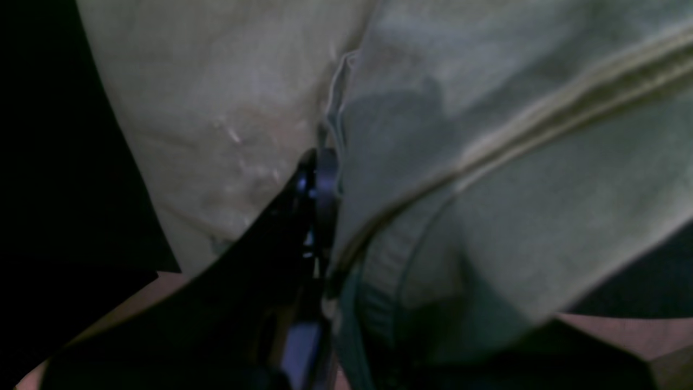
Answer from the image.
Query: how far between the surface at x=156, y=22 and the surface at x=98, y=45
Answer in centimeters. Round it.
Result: roughly 4 cm
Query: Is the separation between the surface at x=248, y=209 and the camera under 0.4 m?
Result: yes
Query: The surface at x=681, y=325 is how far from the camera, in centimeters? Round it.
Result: Its depth is about 20 cm.
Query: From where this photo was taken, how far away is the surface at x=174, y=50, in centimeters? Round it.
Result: Roughly 16 cm.
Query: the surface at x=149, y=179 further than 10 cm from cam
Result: yes
